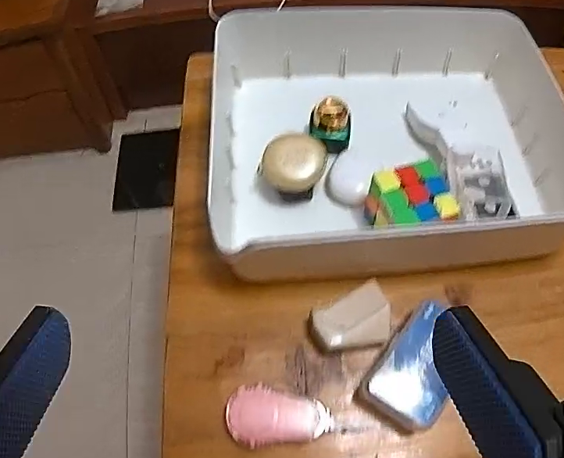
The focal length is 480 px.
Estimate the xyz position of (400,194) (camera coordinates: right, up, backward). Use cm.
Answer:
(8.7, 2.4, -34.5)

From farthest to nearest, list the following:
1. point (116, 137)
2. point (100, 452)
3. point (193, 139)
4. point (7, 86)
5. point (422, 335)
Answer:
point (116, 137)
point (7, 86)
point (100, 452)
point (193, 139)
point (422, 335)

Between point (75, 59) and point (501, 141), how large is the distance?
0.932 metres

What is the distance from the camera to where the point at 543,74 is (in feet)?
1.227

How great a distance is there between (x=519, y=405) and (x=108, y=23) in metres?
1.132

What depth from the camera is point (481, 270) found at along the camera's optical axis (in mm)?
371

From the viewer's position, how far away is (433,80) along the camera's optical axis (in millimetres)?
469

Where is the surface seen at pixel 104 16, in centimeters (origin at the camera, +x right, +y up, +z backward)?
(-41.1, 49.1, -98.3)

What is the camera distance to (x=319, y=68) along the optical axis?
461 millimetres

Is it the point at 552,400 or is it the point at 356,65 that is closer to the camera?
the point at 552,400

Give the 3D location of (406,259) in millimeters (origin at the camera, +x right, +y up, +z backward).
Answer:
(91, -23, -343)

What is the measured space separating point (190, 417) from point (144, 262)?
791 millimetres

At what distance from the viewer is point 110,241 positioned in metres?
1.098

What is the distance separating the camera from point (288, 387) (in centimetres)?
33.2

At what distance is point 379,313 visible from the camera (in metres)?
0.335

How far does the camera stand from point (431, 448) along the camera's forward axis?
1.009 feet

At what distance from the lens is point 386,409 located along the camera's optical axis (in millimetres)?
301

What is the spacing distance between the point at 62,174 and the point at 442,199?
1.114 metres

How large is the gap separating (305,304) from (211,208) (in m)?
0.109

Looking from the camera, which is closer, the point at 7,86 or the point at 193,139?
the point at 193,139

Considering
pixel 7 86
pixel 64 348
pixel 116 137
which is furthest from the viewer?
pixel 116 137

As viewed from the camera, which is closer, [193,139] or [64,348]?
[64,348]

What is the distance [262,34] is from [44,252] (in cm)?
90.4
